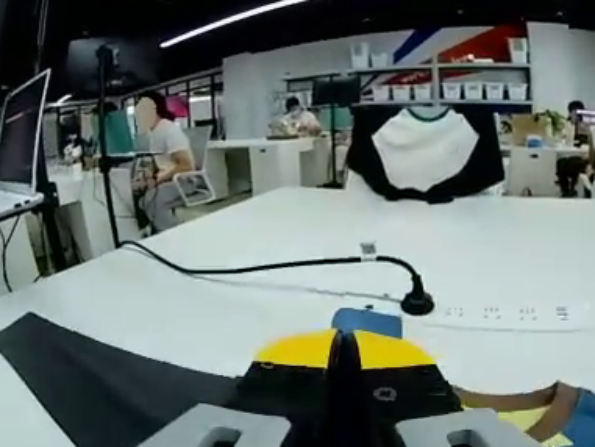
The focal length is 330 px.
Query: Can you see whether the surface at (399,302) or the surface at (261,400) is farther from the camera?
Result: the surface at (399,302)
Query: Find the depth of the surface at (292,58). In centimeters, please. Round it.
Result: 560 centimeters
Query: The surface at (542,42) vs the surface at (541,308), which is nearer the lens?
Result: the surface at (541,308)
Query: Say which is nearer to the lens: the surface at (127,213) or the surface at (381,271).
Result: the surface at (381,271)
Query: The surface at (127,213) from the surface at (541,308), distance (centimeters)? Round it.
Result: 224 centimeters
